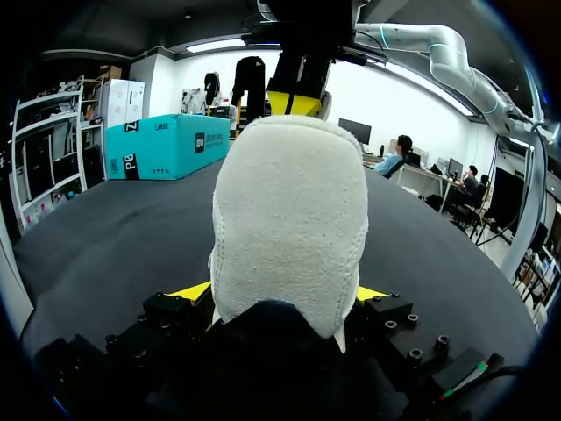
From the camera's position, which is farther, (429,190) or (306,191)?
(429,190)

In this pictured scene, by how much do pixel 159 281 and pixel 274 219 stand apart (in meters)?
0.130

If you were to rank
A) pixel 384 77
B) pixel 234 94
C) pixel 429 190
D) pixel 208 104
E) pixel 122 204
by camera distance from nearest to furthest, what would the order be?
pixel 122 204
pixel 234 94
pixel 208 104
pixel 384 77
pixel 429 190

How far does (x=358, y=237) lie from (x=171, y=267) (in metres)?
0.156

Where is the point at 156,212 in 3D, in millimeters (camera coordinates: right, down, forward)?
(-183, -3, 233)

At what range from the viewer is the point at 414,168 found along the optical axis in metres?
2.538

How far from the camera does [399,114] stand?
257.9 centimetres

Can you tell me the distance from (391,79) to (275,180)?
13.187ft

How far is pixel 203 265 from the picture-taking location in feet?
0.512

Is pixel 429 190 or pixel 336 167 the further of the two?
pixel 429 190

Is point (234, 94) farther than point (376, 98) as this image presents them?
No

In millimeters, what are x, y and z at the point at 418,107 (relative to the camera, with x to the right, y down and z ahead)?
(2801, -2156, 2442)

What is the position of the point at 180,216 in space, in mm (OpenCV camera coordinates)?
(-138, 2, 233)

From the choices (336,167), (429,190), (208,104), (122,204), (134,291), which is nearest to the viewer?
(336,167)

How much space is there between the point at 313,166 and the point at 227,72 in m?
3.684

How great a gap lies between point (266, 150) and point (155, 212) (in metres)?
0.249

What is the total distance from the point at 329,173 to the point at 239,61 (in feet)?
7.959

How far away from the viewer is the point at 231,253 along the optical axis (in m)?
0.066

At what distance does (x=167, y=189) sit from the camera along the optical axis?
0.324 m

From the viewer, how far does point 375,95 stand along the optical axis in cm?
249.8

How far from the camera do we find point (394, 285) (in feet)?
0.481

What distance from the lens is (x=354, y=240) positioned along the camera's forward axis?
64 mm

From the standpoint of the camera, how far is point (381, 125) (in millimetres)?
2718
